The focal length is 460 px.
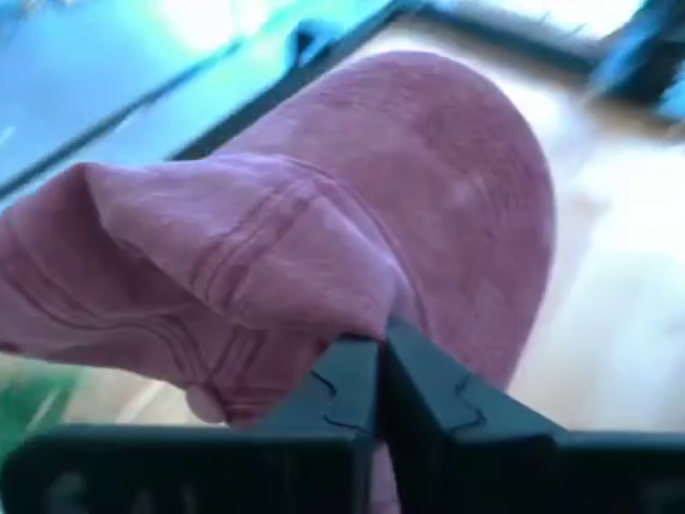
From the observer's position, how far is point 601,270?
44.2 cm

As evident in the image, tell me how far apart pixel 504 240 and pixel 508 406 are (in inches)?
3.59

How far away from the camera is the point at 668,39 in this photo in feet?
1.80

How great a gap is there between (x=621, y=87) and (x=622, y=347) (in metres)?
0.38

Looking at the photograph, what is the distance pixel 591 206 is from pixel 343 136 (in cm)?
44.0

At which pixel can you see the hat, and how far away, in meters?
[435,186], 0.139 meters

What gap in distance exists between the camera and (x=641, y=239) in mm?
469

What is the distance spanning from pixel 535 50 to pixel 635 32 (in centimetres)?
12.3

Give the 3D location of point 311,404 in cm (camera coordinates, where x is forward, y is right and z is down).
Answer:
(6.5, -0.4, 2.1)

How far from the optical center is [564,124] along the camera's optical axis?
0.58 m

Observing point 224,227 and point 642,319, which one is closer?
point 224,227

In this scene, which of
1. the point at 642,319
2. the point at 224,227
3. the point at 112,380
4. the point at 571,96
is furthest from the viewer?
the point at 571,96

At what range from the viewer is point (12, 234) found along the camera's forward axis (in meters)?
0.12

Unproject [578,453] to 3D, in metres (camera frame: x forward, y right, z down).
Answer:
(0.034, 0.017, 0.015)

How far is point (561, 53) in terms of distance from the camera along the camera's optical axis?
25.63 inches

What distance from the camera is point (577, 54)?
2.108ft

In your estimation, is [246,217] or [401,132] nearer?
[246,217]

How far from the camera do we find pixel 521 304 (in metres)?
0.15
